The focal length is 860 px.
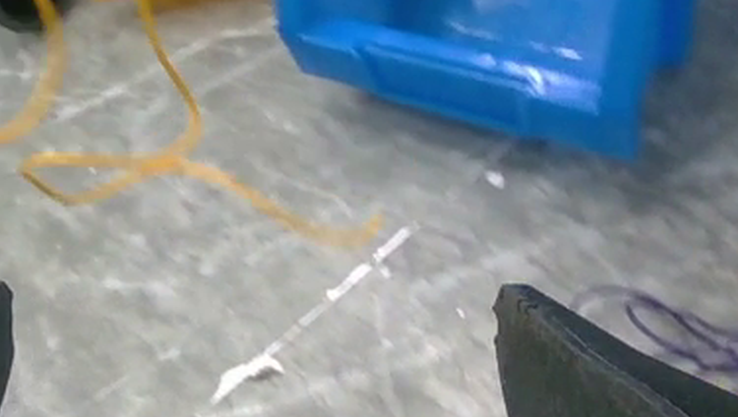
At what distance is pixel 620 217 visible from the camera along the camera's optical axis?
34.8cm

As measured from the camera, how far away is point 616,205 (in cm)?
35.1

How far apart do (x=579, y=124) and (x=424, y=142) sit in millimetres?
84

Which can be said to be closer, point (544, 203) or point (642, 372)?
point (642, 372)

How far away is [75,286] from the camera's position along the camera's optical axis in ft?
1.335

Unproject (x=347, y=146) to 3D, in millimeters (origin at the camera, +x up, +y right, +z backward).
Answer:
(29, -11, -399)

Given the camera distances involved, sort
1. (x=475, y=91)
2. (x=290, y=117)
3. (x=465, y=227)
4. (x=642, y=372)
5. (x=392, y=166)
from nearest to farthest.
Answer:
(x=642, y=372) < (x=475, y=91) < (x=465, y=227) < (x=392, y=166) < (x=290, y=117)

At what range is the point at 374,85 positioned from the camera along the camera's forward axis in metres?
0.371

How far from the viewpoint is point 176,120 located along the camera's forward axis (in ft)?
1.431

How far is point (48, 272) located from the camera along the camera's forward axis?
0.415 metres

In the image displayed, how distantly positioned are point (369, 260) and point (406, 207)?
0.029 meters

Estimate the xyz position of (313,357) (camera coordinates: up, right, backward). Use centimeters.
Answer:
(-6.2, -2.4, -35.7)

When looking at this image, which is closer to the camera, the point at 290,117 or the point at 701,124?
the point at 701,124

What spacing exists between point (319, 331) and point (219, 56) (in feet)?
0.554

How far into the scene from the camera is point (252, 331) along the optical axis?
1.212 feet

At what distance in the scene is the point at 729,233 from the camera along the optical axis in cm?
33.4

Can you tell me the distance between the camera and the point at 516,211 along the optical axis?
361 millimetres

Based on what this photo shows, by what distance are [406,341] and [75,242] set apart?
0.592 ft

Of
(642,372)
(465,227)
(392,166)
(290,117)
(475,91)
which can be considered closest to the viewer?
(642,372)

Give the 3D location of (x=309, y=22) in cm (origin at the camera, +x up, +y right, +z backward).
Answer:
(7.9, -2.6, -36.3)

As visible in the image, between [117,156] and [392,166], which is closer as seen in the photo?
[392,166]

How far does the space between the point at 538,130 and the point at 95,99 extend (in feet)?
0.820

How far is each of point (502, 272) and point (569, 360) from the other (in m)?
0.239
